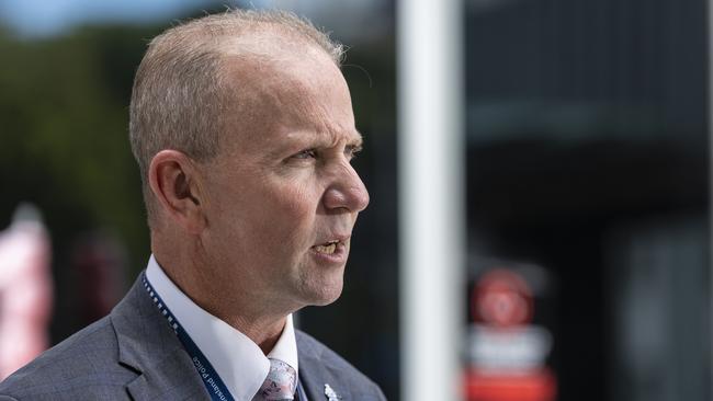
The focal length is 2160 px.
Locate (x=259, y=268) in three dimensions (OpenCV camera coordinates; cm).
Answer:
(-12, 9, 270)

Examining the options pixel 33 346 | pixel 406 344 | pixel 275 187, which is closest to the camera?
pixel 275 187

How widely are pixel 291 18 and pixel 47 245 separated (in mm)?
5770

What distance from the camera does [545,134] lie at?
10691 mm

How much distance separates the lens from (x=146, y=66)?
2.75 meters

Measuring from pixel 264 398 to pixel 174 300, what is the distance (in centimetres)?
17

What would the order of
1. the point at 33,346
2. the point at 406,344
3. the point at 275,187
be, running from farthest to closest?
the point at 406,344 → the point at 33,346 → the point at 275,187

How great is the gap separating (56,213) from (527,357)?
2.91 meters

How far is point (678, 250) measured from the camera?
36.7ft

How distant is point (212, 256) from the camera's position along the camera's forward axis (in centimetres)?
273

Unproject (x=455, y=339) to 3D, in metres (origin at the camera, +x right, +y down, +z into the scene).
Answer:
(0.48, 0.67, 10.41)

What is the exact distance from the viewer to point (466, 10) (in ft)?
34.9

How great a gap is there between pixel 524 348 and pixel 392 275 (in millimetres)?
909

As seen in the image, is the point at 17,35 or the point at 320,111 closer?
the point at 320,111

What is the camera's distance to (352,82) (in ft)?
33.1

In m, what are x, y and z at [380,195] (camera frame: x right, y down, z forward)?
(0.11, -0.02, 10.01)

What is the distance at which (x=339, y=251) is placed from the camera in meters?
2.75

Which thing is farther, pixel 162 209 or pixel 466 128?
pixel 466 128

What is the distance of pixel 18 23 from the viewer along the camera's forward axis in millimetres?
8473

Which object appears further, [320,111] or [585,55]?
[585,55]

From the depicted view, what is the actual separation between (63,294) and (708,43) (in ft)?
13.9

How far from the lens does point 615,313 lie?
35.8 feet

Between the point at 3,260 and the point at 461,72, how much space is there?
10.0ft
